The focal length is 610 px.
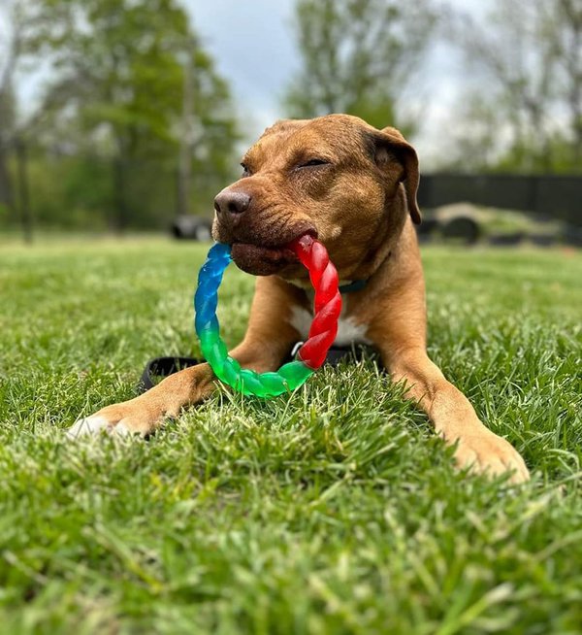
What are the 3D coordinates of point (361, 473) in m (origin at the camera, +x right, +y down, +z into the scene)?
(0.22, 0.48, 1.89)

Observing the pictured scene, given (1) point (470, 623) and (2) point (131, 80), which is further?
(2) point (131, 80)

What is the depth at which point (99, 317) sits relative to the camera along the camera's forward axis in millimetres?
4695

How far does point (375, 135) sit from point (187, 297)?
9.07 feet

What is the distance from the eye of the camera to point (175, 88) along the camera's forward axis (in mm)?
35344

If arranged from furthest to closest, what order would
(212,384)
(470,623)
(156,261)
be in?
(156,261), (212,384), (470,623)

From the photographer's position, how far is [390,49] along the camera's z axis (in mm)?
29312

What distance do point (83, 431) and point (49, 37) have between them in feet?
106

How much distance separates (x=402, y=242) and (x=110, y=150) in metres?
35.6

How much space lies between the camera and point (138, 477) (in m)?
1.80

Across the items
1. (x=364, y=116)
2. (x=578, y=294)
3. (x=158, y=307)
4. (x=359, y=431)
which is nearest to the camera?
(x=359, y=431)

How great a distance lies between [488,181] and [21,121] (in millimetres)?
22974

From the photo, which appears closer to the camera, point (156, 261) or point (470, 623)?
point (470, 623)

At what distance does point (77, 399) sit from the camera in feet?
8.79

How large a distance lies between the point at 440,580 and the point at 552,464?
0.91 m

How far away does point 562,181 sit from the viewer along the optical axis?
2195 centimetres

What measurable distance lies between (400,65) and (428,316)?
28.1 meters

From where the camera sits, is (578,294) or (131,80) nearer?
(578,294)

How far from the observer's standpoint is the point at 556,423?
2361 mm

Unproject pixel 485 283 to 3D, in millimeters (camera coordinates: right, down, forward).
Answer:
(2470, -437, 7727)

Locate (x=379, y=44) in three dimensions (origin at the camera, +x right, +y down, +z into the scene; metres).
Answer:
(4.29, -13.19, 29.38)

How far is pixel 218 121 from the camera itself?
37.7 metres

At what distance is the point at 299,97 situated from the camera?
29.2 m
